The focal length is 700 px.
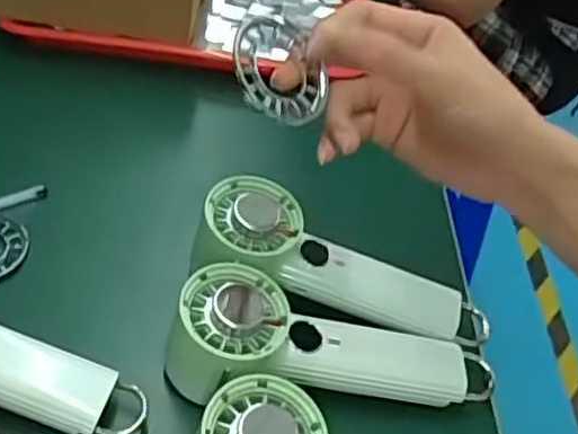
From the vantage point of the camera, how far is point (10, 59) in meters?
0.60

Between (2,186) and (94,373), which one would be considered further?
(2,186)

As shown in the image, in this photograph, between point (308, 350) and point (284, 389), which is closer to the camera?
point (284, 389)

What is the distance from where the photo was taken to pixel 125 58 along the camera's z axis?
0.61m

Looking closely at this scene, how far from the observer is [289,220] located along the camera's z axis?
0.46 m

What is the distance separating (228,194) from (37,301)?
225 mm

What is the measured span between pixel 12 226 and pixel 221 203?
0.509 ft

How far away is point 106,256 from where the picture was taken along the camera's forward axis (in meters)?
0.61

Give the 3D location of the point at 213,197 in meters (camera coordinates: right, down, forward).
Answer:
(-0.049, -0.012, 0.450)

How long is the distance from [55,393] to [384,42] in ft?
0.84

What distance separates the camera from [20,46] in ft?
1.98

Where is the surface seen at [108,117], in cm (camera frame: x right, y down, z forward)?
(-15.9, -8.7, 60.8)

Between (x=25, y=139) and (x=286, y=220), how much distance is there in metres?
0.27

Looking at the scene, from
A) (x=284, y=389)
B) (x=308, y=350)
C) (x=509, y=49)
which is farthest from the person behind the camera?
(x=509, y=49)

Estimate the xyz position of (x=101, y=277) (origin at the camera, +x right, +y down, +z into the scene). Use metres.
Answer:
(-0.162, 0.053, 0.601)

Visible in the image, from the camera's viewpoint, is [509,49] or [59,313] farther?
[509,49]

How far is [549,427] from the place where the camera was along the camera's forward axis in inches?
52.87

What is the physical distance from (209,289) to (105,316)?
21.7 centimetres

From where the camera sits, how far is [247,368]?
0.38 m

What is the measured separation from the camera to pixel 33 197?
508 mm

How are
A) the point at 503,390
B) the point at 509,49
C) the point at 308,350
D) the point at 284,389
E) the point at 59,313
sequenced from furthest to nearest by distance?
the point at 503,390 > the point at 509,49 > the point at 59,313 > the point at 308,350 > the point at 284,389

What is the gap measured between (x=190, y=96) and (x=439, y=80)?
31.6 cm

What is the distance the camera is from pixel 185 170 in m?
0.62
